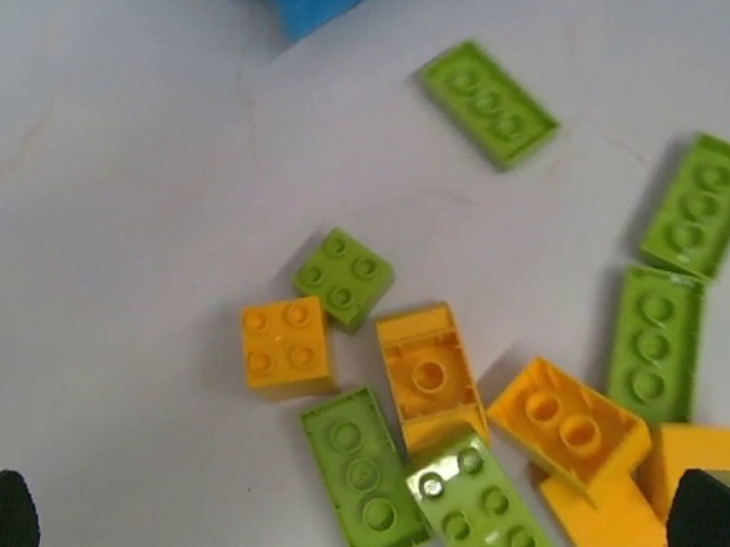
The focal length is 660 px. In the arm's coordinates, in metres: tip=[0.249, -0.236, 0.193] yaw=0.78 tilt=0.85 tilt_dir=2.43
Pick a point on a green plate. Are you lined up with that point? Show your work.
Green plate: at (368, 476)
Spot straight below the gripper: (392, 522)
Offset right in the image: about -0.009 m
Offset up in the image: about 0.017 m
Image right, in the arm's axes = (cos(yaw), sin(yaw)) = (cos(0.78), sin(0.78)) = (0.711, 0.703)
Image up, in the arm's axes = (-sin(yaw), cos(yaw)) = (-0.703, 0.711)
Move = offset right * image right + offset up * image up = -0.009 * (0.711, 0.703) + 0.017 * (-0.703, 0.711) = (-0.018, 0.006) m
New position = tip + move = (0.249, -0.236) + (-0.018, 0.006) = (0.231, -0.230) m
Length of the move = sqrt((-0.018)^2 + 0.006^2) = 0.019 m
Lined up (within 0.02 m)? 0.019 < 0.02, so yes
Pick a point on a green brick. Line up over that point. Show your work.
Green brick: at (491, 529)
Spot straight below the gripper: (392, 522)
Offset right in the image: about 0.035 m
Offset up in the image: about -0.003 m
Image right, in the arm's axes = (cos(yaw), sin(yaw)) = (cos(0.78), sin(0.78)) = (0.711, 0.703)
Image up, in the arm's axes = (-sin(yaw), cos(yaw)) = (-0.703, 0.711)
Move = offset right * image right + offset up * image up = 0.035 * (0.711, 0.703) + (-0.003) * (-0.703, 0.711) = (0.027, 0.022) m
New position = tip + move = (0.249, -0.236) + (0.027, 0.022) = (0.276, -0.214) m
Length of the move = sqrt(0.027^2 + 0.022^2) = 0.035 m
Lined up before the move (within 0.02 m)? 0.035 >= 0.02, so no
